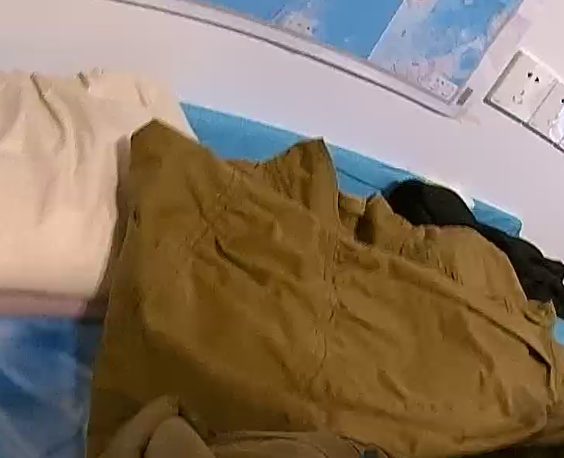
Query: Where in the image can you see the large olive-brown jacket?
Result: (335, 312)
